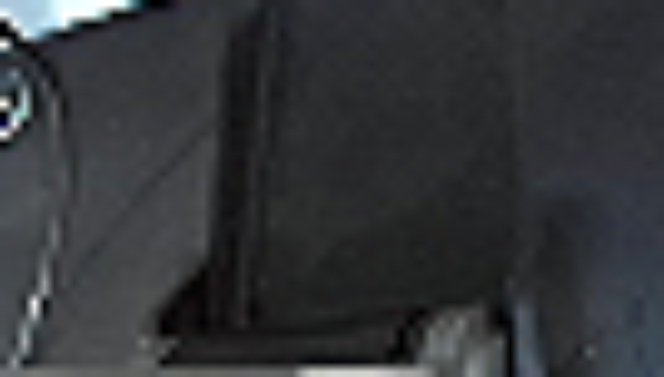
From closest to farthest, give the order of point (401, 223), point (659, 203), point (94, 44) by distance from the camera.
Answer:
point (659, 203), point (401, 223), point (94, 44)

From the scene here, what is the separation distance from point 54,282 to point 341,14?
25.2 centimetres

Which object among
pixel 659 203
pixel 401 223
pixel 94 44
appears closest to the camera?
pixel 659 203

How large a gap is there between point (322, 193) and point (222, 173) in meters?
0.06

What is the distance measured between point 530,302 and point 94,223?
30.5 cm

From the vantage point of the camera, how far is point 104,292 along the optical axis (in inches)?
21.52

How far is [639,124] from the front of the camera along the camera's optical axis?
42.0cm

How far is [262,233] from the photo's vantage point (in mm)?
538

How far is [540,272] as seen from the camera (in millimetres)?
419

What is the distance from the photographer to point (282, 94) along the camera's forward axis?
578 millimetres

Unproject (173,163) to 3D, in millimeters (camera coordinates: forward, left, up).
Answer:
(553, 96, 15)

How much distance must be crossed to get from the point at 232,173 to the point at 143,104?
0.08 meters

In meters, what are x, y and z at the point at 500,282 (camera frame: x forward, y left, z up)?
(0.455, -0.091, -0.051)

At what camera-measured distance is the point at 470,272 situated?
1.525 feet

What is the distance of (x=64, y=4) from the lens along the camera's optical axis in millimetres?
895

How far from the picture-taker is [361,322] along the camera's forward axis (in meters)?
0.39

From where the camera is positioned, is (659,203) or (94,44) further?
(94,44)

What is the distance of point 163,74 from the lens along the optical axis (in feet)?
1.90

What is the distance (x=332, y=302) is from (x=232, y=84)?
0.523 ft

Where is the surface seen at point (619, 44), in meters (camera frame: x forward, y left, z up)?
(0.438, -0.150, 0.075)

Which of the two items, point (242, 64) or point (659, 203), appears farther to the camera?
point (242, 64)

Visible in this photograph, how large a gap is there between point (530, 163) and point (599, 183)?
38mm
